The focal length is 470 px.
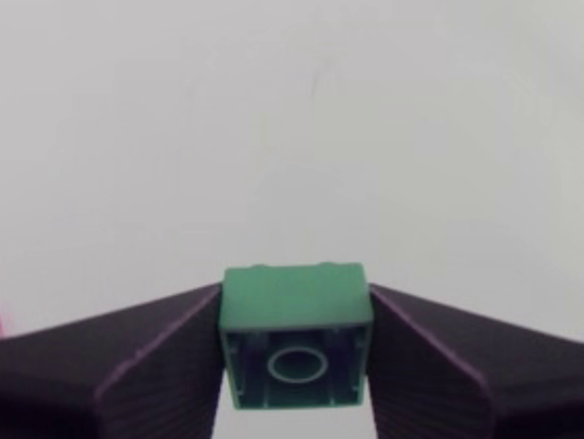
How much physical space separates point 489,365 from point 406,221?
17.4cm

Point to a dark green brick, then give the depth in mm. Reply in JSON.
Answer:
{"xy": [296, 298], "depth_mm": 96}

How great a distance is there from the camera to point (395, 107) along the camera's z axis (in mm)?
219

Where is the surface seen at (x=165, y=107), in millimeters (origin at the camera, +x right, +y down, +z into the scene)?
(-63, -55, 224)

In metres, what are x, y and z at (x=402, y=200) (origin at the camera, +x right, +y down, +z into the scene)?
(0.053, -0.008, 0.222)

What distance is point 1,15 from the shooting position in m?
0.23

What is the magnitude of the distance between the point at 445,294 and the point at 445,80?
0.11m

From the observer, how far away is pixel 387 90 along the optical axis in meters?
0.22

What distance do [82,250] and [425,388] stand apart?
21.2 centimetres

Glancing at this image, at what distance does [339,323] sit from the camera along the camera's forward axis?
0.09 metres

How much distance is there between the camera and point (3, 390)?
0.124 ft

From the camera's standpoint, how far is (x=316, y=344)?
0.10 m

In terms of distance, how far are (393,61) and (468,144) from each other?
0.06 metres

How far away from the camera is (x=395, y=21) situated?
0.708 feet

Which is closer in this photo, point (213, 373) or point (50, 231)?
point (213, 373)

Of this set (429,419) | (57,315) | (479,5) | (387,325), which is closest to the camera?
(429,419)

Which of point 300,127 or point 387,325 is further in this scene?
point 300,127

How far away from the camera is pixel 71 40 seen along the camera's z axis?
224 mm
